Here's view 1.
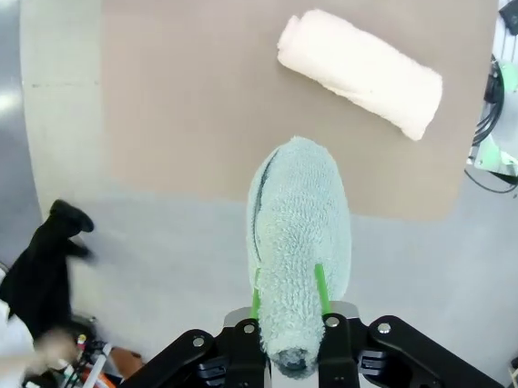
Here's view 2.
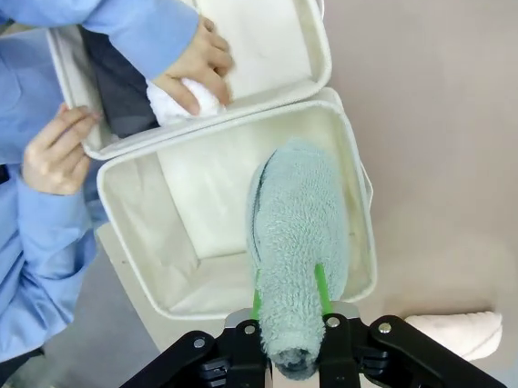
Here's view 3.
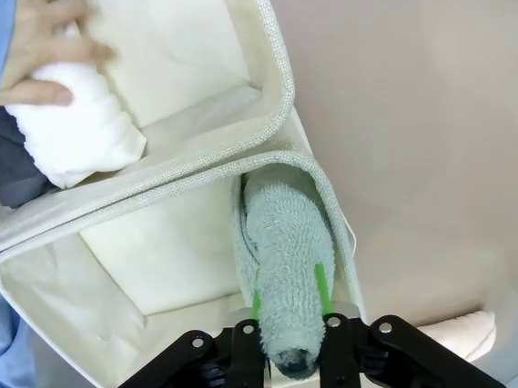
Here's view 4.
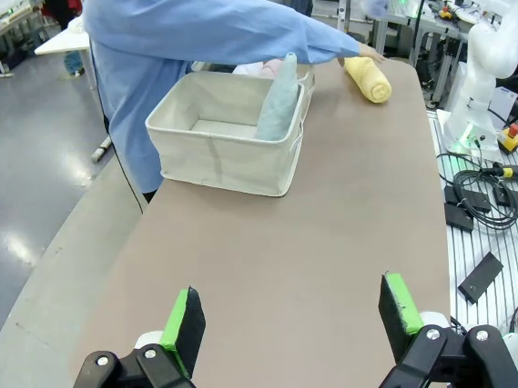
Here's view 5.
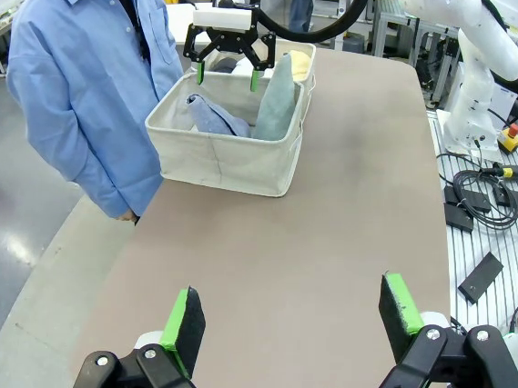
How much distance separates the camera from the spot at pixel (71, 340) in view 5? Roughly 1.248 metres from the viewpoint.
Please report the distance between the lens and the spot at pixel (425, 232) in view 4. Looks like 0.586 metres.
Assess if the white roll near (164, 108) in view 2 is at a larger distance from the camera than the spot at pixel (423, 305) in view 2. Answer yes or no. no
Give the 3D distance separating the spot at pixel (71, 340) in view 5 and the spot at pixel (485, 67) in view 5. It comes to 1.942 metres.
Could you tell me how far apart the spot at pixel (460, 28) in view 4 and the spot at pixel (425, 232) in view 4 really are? Approximately 1.909 metres.
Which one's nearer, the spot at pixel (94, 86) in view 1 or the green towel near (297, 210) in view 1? The green towel near (297, 210) in view 1 is the nearer one.
